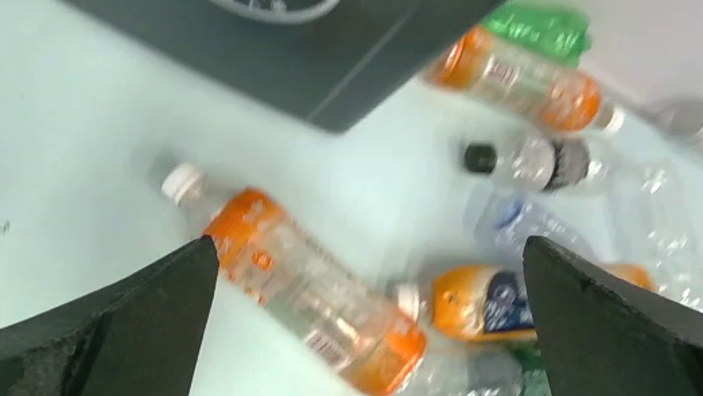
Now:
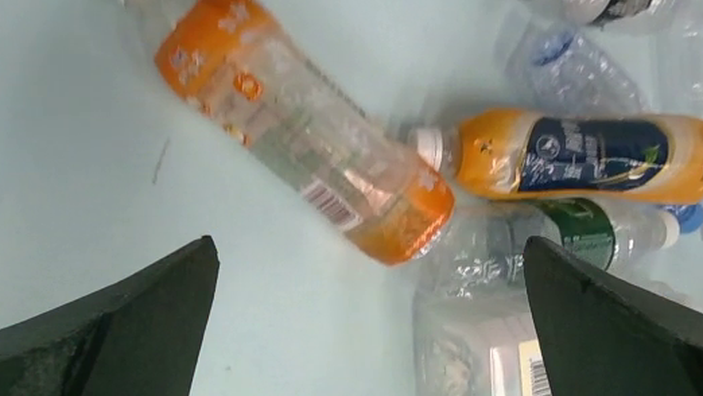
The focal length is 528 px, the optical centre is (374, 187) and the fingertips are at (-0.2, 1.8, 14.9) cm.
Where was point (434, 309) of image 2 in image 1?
out of view
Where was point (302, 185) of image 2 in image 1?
[304, 333]
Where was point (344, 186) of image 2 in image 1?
[335, 334]
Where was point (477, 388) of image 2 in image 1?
out of view
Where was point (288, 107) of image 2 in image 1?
[291, 275]
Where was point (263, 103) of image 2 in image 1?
[273, 272]
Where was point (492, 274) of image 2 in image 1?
out of view
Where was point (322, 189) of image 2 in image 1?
[319, 336]
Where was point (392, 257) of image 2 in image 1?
[377, 392]
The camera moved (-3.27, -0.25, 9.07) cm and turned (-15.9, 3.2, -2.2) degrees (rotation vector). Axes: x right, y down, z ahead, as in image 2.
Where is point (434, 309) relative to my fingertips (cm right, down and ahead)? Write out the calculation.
In image 1: out of view, so can't triangulate
Depth by eye ~ 33.2 cm
Right of the camera = (x - centre x) * depth / focal length = (434 - 374) * 33.2 / 528 = 3.8 cm
Down from the camera = (y - centre y) * depth / focal length = (309 - 187) * 33.2 / 528 = 7.7 cm
From the fingertips = (right, down, depth) - fingertips = (3.8, 7.7, 33.2) - (-0.2, 1.8, 14.9) = (4.0, 5.9, 18.3) cm
Between the fingers? no
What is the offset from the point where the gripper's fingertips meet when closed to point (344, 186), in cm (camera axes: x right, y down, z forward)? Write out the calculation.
In image 1: (335, 334)
Lens distortion: small
Without the rotation = (335, 334) rotated by (15.9, -3.2, 2.2) degrees = (304, 182)
Disparity in x = 304 - 344 = -40 px
Pixels from centre = 304 - 374 = -70 px
Depth = (focal length * move right - pixels from centre * move ahead) / disparity = (528 * (-3.27) - (-70) * 9.07) / (-40) = (-1726.56 - (-634.9)) / (-40) = -1091.66 / (-40) = 27.3 cm
Right of the camera = (x - centre x) * depth / focal length = (344 - 374) * 27.3 / 528 = -1.6 cm
Down from the camera = (y - centre y) * depth / focal length = (186 - 187) * 27.3 / 528 = -0.1 cm
From the fingertips = (right, down, depth) - fingertips = (-1.6, -0.1, 27.3) - (-0.2, 1.8, 14.9) = (-1.4, -1.9, 12.4) cm
Between the fingers? no
